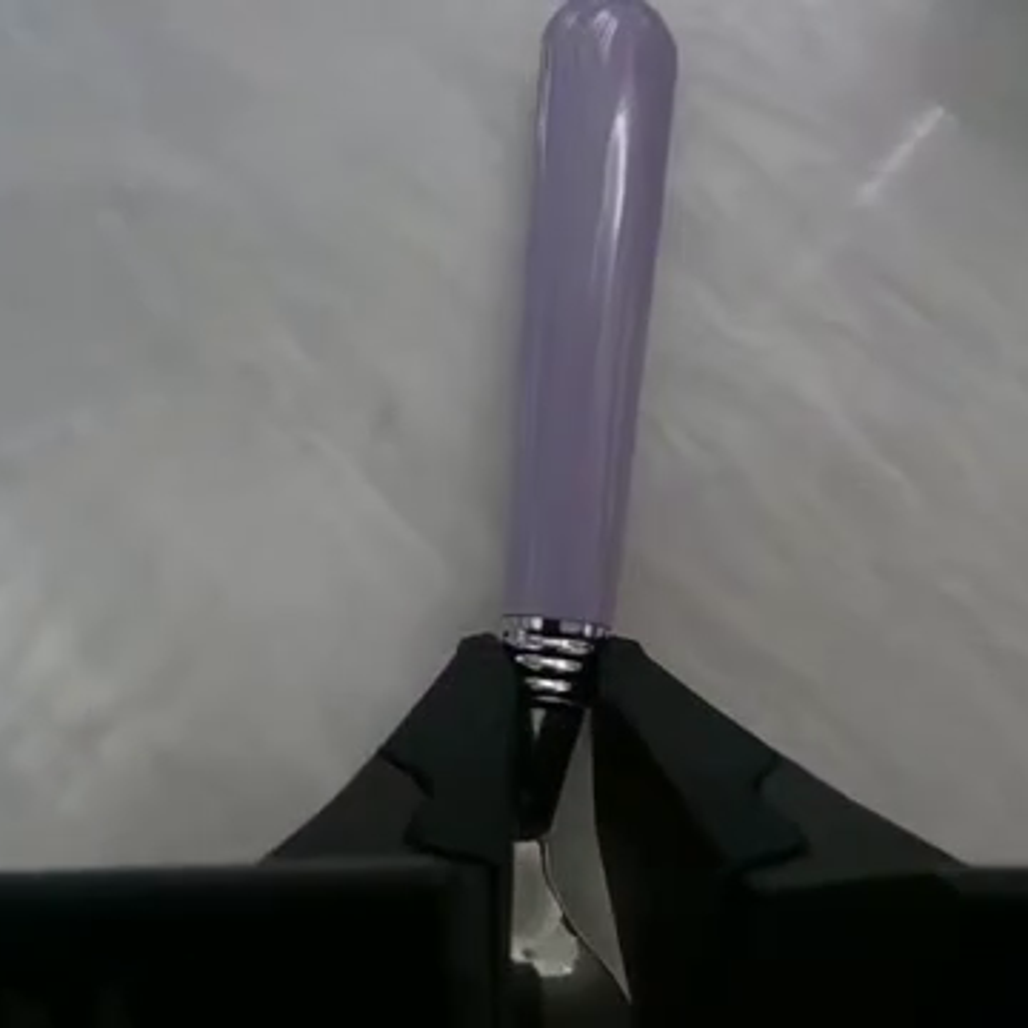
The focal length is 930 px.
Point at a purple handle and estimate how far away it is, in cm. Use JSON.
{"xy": [612, 58], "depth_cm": 11.1}
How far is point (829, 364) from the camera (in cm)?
10.9
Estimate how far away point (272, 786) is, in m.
0.10
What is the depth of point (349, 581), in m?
0.11
